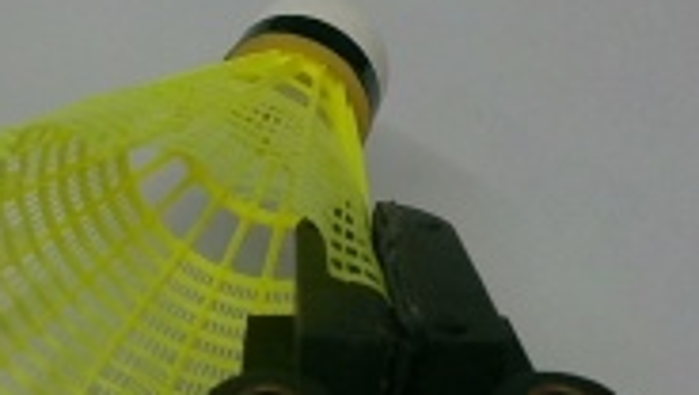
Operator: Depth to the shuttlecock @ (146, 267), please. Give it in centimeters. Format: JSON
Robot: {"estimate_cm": 14.9}
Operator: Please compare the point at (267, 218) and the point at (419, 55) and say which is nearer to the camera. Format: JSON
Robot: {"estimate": "point at (267, 218)"}
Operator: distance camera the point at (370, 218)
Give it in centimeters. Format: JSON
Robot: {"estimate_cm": 10.9}
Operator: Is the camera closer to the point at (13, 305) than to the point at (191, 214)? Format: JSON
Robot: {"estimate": true}
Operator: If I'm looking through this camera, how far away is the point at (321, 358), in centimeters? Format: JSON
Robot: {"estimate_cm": 7.9}
